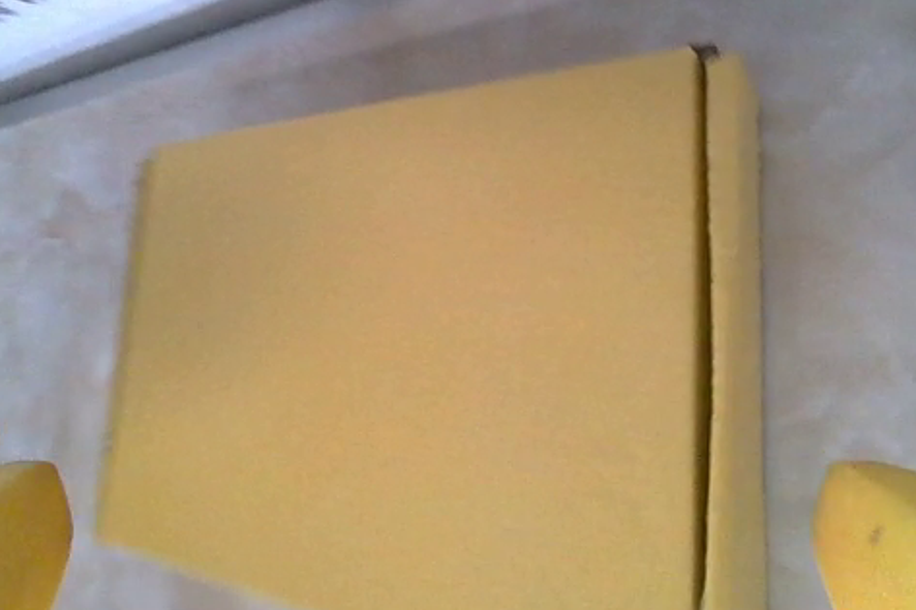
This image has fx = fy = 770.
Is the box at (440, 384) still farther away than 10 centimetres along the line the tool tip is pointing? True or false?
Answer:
false
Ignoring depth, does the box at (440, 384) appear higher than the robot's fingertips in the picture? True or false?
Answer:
true
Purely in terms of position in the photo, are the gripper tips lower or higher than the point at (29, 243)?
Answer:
lower
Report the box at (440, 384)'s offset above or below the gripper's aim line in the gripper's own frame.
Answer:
down: 4.1 centimetres
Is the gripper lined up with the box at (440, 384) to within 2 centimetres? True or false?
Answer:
false
